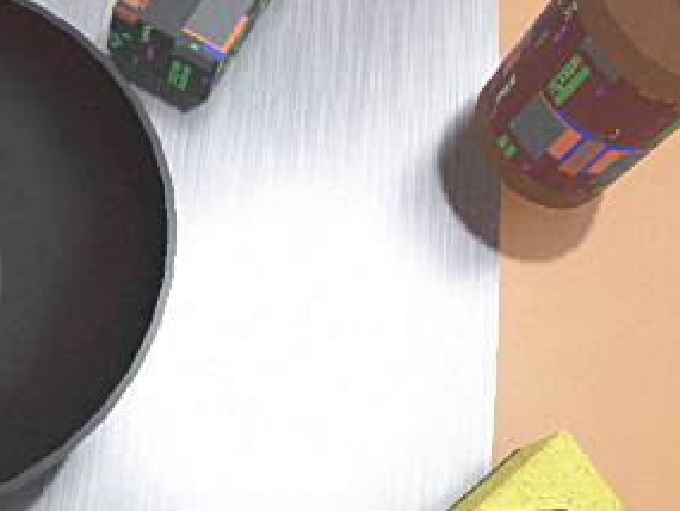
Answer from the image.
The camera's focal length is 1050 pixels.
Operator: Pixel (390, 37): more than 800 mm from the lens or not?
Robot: No
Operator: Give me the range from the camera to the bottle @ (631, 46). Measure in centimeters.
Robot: Estimated at 34.3 cm.
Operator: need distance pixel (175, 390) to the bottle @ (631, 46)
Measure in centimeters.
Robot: About 20.1 cm.
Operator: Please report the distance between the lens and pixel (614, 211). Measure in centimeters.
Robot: Maybe 45.6 cm.
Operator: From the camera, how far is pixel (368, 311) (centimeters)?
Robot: 40.5 cm from the camera.
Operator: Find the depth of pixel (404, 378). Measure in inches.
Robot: Approximately 15.7 in.
